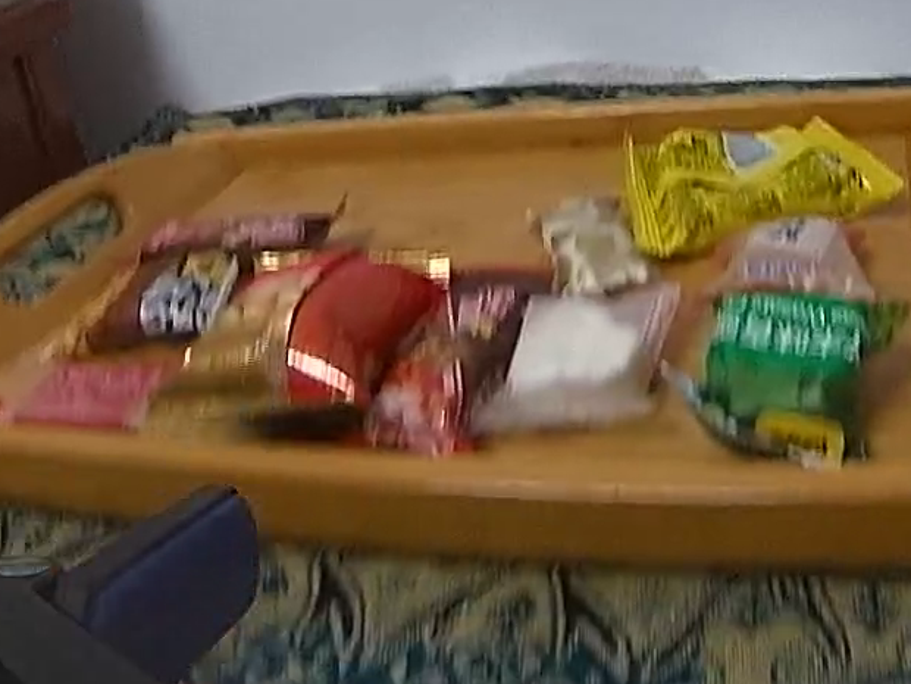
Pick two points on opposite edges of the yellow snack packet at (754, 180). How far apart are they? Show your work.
Physical size ≈ 8.7 cm
Edges: (625, 203), (879, 159)
Size in pixels = √((879 − 625)² + (203 − 159)²) = 258 px
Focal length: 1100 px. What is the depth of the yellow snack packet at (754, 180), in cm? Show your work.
Depth = focal length × physical size ÷ size in pixels = 1100 × 8.7 ÷ 258 = 37.1 cm
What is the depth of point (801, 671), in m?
0.198
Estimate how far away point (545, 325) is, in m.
0.280
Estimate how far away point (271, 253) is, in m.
0.368
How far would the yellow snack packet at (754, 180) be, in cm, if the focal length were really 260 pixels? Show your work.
Depth = focal length × physical size ÷ size in pixels = 260 × 8.7 ÷ 258 = 8.8 cm
